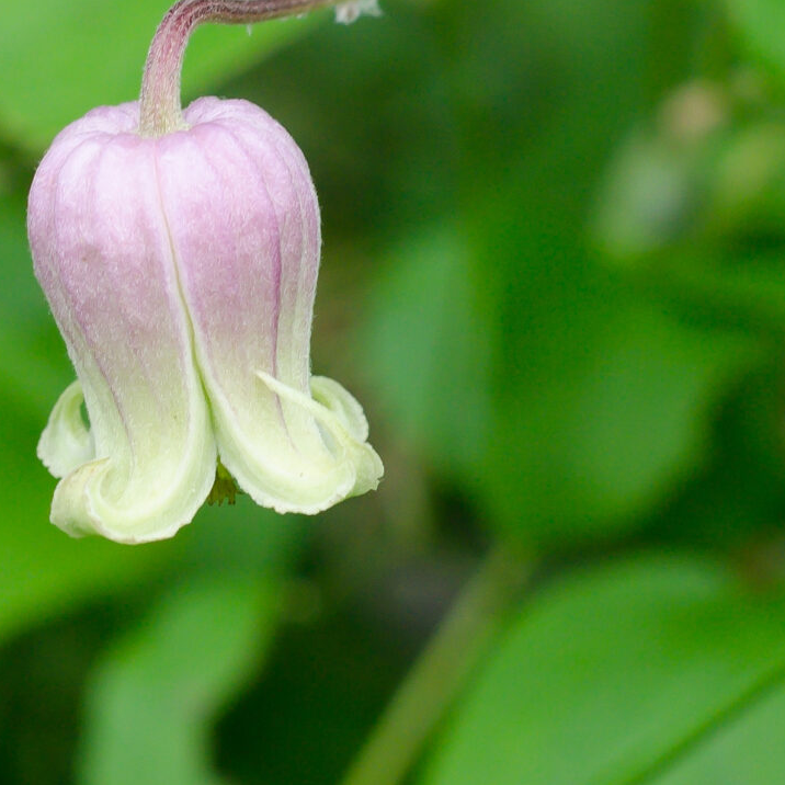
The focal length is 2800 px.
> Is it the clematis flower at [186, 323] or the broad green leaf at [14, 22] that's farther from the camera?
I think the broad green leaf.
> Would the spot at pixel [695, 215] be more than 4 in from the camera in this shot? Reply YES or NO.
YES.
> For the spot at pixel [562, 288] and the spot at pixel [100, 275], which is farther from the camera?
The spot at pixel [562, 288] is the more distant one.
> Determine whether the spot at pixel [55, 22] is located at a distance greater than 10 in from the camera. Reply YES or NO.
NO.
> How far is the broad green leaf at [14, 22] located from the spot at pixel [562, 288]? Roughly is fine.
Looks like 2 in.
